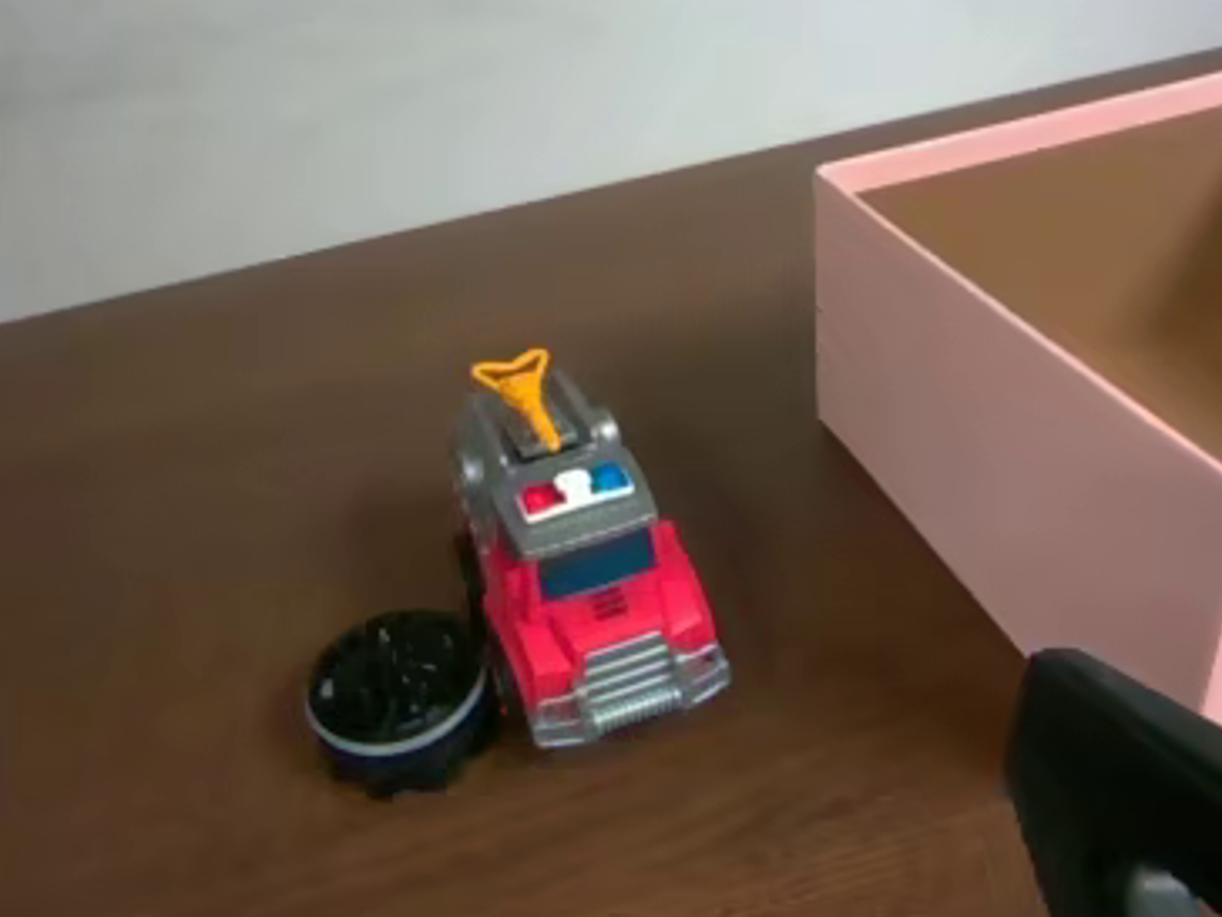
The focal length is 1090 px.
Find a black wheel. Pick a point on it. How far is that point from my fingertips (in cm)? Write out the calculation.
Where the fingertips would meet: pixel (492, 715), depth ≈ 9.5 cm
Black wheel: pixel (401, 690), depth ≈ 30.5 cm
Ahead = object depth - fingertip depth = 30.5 - 9.5 = 21.0 cm
Right of the fingertips ≈ -2.8 cm
Down from the fingertips ≈ 6.7 cm
Distance = √(ahead² + right² + down²) = √(21.0² + (-2.8)² + 6.7²) = 22.2 cm
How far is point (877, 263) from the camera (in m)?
0.34
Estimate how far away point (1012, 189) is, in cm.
37.5
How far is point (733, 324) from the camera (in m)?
0.49
